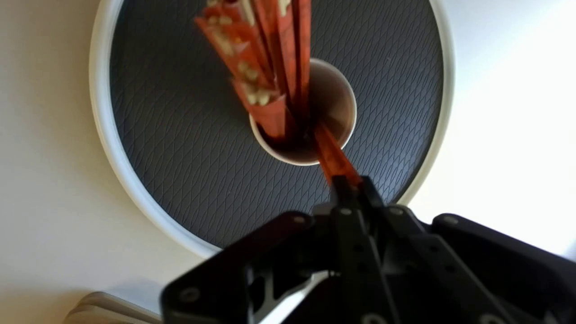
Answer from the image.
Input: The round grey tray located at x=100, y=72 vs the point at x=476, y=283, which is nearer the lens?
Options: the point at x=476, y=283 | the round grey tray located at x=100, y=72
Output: the point at x=476, y=283
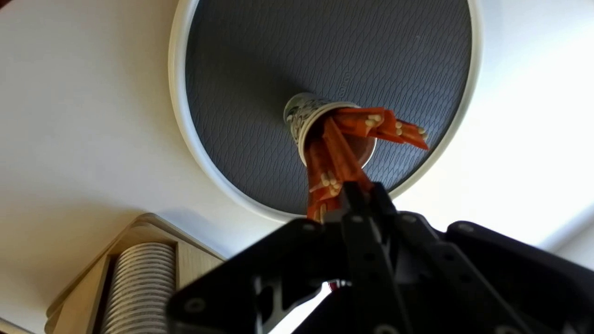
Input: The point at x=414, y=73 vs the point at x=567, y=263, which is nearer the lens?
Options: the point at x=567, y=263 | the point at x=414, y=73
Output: the point at x=567, y=263
